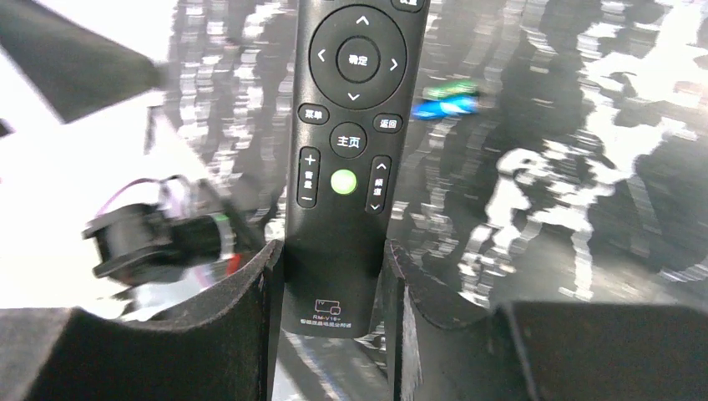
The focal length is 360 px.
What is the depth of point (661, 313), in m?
0.03
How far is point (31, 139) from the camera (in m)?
0.55
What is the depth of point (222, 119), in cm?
46.7
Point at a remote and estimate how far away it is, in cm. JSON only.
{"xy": [360, 37], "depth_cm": 10.9}
